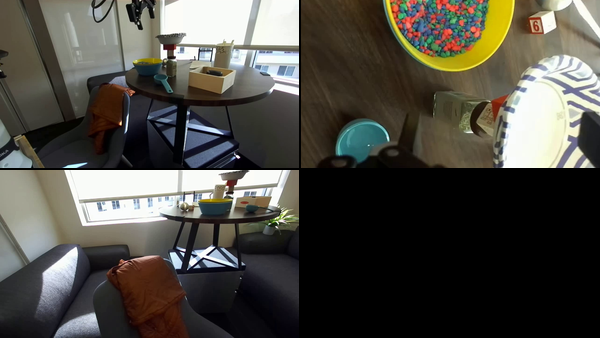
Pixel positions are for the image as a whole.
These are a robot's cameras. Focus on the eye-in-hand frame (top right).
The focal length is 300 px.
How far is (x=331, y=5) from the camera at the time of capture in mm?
335

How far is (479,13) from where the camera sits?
0.379 m

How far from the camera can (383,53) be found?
0.375m

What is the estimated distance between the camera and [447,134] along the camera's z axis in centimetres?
44.9

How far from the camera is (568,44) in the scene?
0.559 meters

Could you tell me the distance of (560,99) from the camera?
300 millimetres

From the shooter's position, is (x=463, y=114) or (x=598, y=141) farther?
(x=463, y=114)

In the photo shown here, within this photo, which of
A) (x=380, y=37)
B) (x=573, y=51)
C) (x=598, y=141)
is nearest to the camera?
(x=598, y=141)

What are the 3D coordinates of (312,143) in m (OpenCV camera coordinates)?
(-0.163, 0.071, 0.348)

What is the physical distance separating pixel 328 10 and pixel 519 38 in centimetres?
29.7

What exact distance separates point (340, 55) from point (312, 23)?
46 millimetres

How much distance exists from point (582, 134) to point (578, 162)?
167 millimetres

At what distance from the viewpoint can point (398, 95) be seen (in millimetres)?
395

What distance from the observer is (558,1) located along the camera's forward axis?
1.502ft

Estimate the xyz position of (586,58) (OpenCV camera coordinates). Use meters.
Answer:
(0.271, -0.050, 0.595)

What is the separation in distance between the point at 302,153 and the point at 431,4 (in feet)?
0.773

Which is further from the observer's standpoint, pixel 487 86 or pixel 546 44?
pixel 546 44
